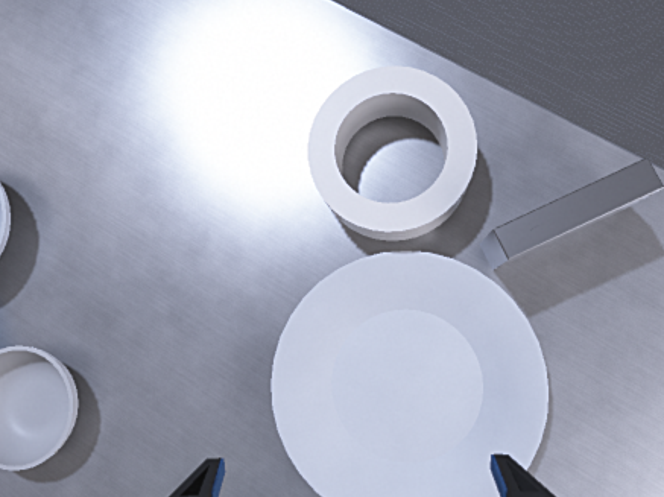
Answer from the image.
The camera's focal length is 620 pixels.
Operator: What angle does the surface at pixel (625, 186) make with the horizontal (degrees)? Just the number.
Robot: 0
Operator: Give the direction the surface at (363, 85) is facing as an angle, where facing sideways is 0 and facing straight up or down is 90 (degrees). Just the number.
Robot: 90
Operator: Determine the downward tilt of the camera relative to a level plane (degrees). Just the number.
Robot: 80
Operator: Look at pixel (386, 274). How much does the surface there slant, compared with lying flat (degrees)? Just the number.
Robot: 24
